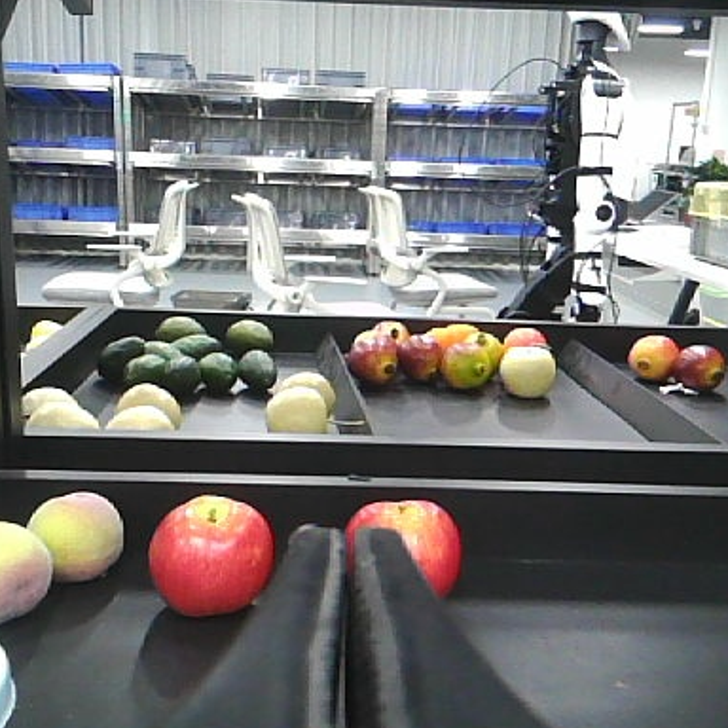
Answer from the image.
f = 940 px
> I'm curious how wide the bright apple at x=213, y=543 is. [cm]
Approximately 9.7 centimetres.
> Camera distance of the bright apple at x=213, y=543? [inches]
It's 28.2 inches away.
